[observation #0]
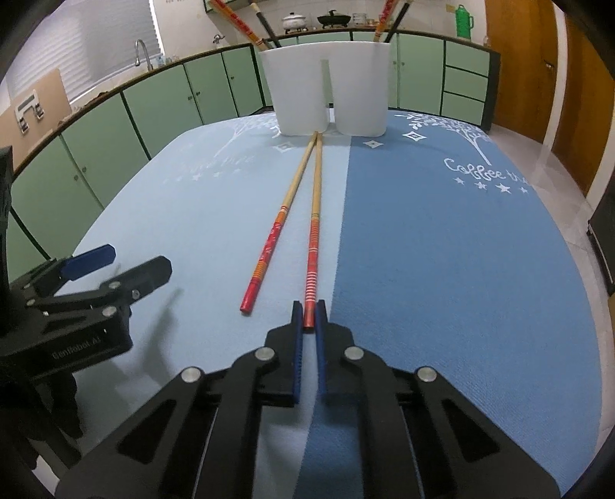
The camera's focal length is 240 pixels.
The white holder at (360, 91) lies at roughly 21.5 cm from the camera.
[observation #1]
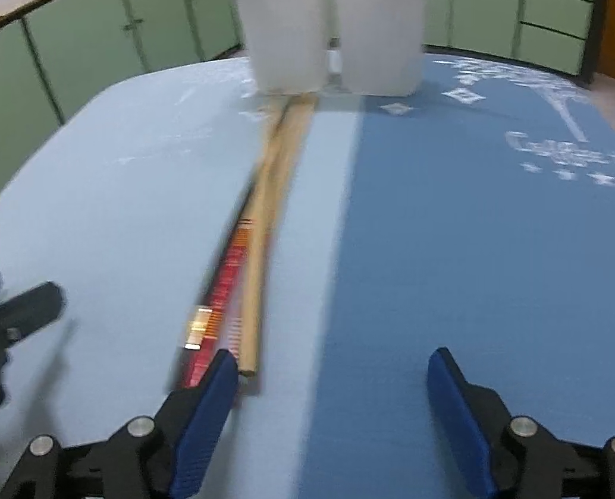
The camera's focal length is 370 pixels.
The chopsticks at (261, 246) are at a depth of 16.4 cm.
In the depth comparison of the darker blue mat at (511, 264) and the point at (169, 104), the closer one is the darker blue mat at (511, 264).
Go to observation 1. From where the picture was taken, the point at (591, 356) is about 10.7 cm away.
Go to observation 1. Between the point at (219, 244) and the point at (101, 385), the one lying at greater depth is the point at (219, 244).
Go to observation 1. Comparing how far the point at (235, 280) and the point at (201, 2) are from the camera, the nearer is the point at (235, 280).
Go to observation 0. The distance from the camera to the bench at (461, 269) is 12.8 cm.
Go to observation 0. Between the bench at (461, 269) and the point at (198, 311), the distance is 17.1 cm.
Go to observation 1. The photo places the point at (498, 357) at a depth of 11.6 cm.
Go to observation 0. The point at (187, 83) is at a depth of 113.6 cm.
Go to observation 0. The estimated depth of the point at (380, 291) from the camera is 12.9 cm.
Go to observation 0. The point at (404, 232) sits 15.4 cm from the camera.
